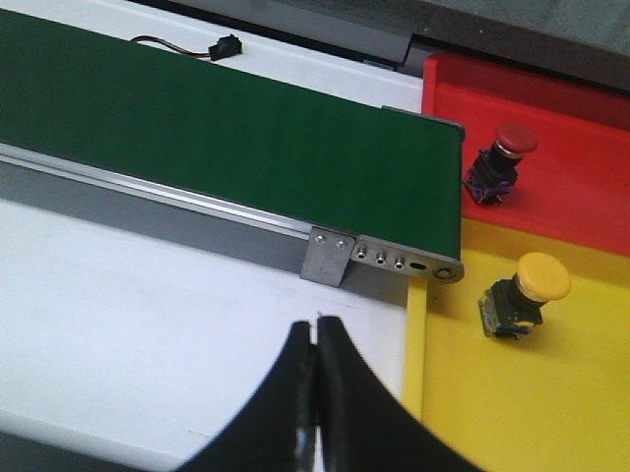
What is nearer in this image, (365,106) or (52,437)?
(52,437)

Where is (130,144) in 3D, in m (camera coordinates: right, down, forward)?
(-0.142, -0.062, 0.366)

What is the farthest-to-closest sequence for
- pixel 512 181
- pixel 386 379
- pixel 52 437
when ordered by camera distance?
pixel 512 181
pixel 386 379
pixel 52 437

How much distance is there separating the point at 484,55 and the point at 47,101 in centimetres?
45.2

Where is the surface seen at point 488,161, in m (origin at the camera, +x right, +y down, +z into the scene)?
(0.159, -0.060, 0.450)

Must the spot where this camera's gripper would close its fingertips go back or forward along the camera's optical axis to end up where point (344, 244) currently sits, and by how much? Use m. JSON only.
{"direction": "forward", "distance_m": 0.234}

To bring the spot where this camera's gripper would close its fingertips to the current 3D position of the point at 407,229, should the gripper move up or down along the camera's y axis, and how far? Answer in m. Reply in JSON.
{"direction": "up", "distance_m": 0.029}

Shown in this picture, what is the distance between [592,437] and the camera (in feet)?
1.144

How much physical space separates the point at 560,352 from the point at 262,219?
0.852 ft

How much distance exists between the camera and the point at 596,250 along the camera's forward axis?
416mm

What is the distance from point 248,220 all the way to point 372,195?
0.097 metres

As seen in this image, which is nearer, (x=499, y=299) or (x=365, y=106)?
(x=499, y=299)

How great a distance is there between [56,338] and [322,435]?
0.306 m

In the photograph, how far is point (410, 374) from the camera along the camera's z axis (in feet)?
1.085

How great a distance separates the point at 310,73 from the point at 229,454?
0.549 metres

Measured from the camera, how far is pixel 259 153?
1.247 feet

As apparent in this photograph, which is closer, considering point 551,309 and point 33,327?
point 33,327

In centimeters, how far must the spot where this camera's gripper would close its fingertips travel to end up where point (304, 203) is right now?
24.5

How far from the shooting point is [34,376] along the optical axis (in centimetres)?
32.3

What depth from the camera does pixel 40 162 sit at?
35.4 cm

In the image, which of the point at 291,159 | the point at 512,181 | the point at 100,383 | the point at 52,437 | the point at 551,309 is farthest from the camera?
the point at 512,181

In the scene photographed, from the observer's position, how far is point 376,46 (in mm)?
583

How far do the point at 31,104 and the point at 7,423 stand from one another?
22.9cm

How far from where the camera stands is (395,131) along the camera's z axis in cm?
41.9

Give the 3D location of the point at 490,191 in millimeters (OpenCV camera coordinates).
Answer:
(163, -33, 457)

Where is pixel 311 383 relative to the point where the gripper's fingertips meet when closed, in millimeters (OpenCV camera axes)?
(-2, -4, -31)

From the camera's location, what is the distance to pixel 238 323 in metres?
0.368
